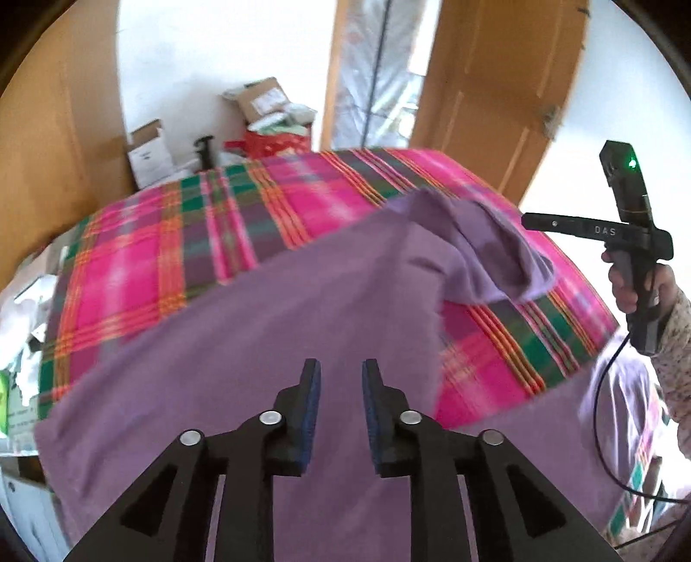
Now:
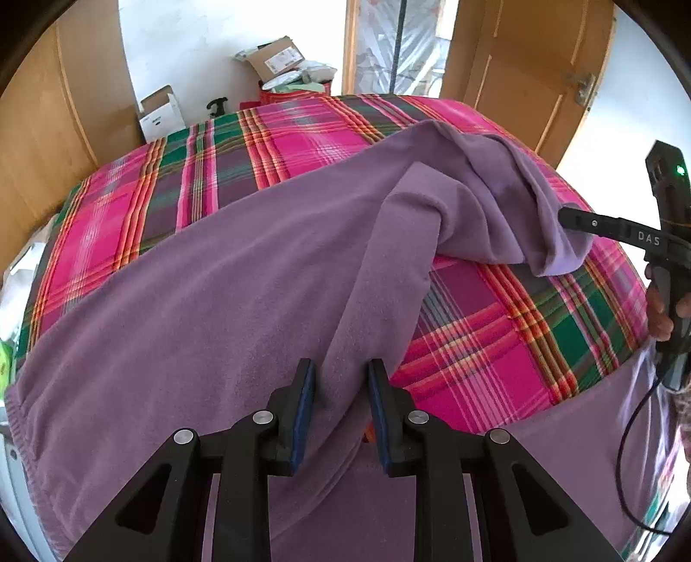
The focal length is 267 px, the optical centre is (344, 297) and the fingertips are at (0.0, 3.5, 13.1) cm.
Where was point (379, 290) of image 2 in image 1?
[396, 333]
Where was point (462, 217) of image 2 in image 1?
[451, 270]
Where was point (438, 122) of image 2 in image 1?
[429, 187]
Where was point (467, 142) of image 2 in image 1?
[454, 207]
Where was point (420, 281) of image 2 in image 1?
[428, 322]
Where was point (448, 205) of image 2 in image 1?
[441, 262]
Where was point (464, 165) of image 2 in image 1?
[452, 226]
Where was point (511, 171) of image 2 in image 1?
[490, 230]
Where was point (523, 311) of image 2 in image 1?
[499, 336]
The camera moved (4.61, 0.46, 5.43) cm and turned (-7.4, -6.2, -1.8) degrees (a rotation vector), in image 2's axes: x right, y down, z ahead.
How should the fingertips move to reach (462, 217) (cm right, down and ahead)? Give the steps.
Same point in image 1: (451, 270)
Lens distortion: too large to triangulate
Depth ~ 16.1 cm
Right of the camera ~ 7.9 cm
Down from the camera ~ -5.3 cm
From the fingertips = (right, down, depth) - fingertips = (7.9, -5.3, 16.1) - (0.0, 3.5, 13.1) = (7.9, -8.8, 3.0) cm
Would the fingertips close on that exact spot? no
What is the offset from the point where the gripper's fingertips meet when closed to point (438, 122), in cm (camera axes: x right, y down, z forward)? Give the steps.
Same point in image 1: (429, 187)
Lens distortion: too large to triangulate
Depth ~ 18.5 cm
Right of the camera ~ 8.2 cm
Down from the camera ~ -15.2 cm
From the fingertips = (right, down, depth) - fingertips = (8.2, -15.2, 18.5) - (0.0, 3.5, 13.1) = (8.2, -18.7, 5.4) cm
Would the fingertips close on that exact spot? no
